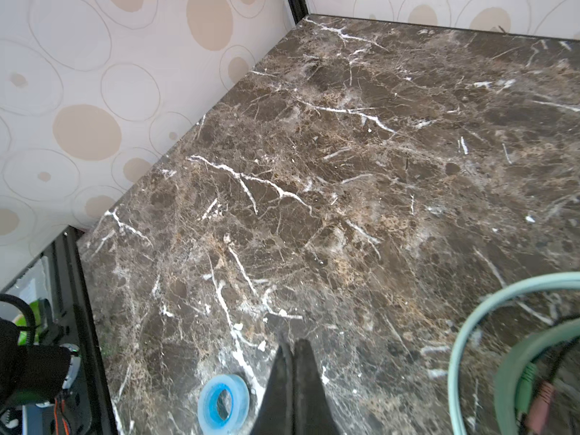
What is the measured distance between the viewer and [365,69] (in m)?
0.415

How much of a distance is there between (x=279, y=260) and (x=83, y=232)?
0.520m

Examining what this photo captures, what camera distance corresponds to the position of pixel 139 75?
0.495 meters

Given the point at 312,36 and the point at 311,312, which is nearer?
the point at 311,312

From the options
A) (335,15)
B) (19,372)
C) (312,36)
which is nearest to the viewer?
(19,372)

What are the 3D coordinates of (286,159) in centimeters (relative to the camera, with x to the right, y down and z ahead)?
(-0.5, -8.7, 38.9)

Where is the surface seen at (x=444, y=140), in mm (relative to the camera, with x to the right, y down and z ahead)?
(193, -91, 301)

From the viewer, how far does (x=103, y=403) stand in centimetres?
31.7

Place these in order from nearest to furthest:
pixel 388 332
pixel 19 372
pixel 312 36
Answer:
pixel 388 332, pixel 19 372, pixel 312 36

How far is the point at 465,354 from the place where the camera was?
8.14 inches

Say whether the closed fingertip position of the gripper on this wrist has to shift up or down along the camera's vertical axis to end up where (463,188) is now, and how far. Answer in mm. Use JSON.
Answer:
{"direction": "up", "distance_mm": 79}

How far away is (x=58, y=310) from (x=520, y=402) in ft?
2.029

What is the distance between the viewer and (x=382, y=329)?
237mm

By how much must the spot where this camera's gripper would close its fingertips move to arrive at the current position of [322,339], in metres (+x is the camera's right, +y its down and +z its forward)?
(0.033, 0.069, 0.158)

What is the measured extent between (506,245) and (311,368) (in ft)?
0.822

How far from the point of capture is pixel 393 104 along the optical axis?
358 millimetres

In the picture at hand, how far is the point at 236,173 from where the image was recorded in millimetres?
418

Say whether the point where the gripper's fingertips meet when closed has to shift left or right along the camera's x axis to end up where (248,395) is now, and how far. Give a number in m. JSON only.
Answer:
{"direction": "left", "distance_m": 0.044}

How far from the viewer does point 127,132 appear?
1.731 ft

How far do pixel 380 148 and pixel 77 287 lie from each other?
55.0 cm

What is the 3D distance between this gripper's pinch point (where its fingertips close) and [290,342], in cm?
18.5

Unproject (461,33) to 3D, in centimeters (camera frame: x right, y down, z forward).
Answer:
(26.7, -26.8, 37.0)

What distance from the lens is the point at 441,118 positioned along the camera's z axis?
0.317 metres

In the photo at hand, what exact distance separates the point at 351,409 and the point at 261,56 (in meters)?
0.705

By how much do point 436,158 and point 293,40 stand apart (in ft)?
1.437

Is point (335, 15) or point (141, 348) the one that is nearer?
point (141, 348)

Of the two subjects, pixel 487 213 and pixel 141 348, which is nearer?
pixel 487 213
